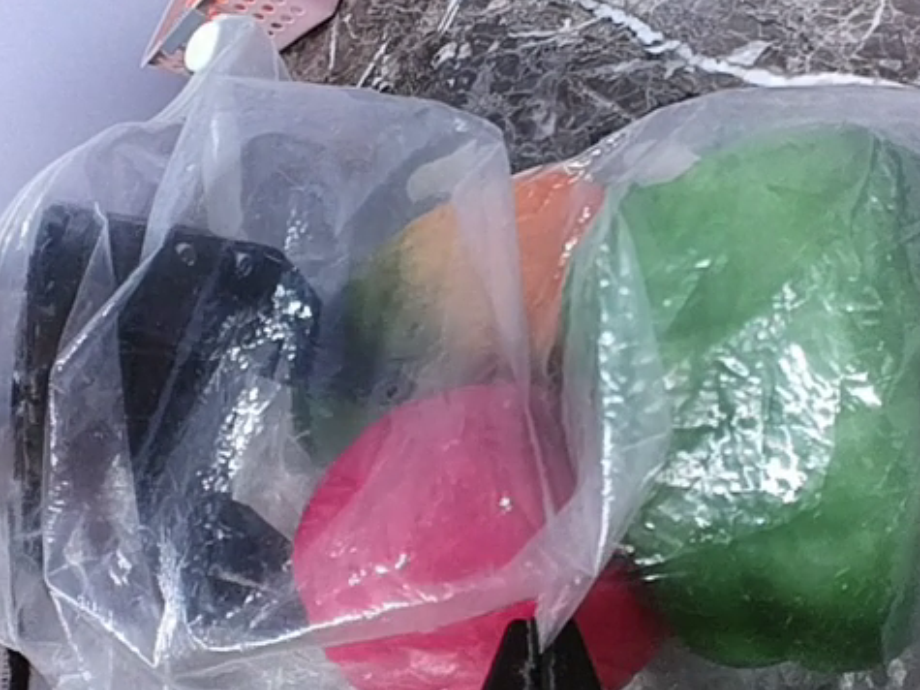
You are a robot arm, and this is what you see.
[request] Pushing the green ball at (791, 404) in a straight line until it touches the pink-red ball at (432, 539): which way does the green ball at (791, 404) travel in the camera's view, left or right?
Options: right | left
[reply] left
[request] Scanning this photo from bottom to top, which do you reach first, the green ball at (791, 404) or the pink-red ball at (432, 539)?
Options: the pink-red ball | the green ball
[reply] the pink-red ball
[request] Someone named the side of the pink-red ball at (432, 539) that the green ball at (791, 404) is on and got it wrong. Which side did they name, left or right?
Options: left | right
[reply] left
